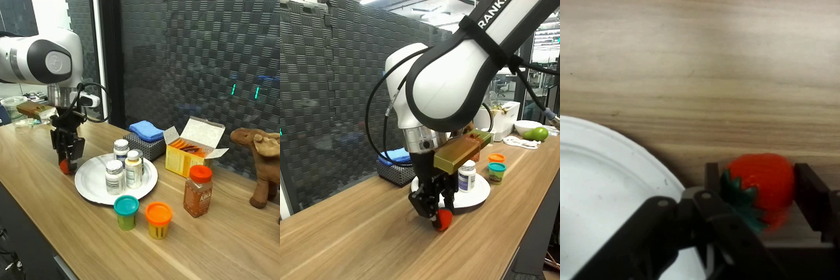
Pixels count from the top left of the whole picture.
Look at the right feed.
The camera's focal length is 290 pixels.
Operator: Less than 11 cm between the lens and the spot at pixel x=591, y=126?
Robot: no
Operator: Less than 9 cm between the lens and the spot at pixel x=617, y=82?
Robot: no
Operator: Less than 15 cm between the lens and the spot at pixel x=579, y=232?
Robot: no
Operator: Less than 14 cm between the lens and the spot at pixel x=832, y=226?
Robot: yes
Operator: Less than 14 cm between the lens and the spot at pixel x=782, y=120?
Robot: no
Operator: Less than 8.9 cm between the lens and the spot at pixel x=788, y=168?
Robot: no
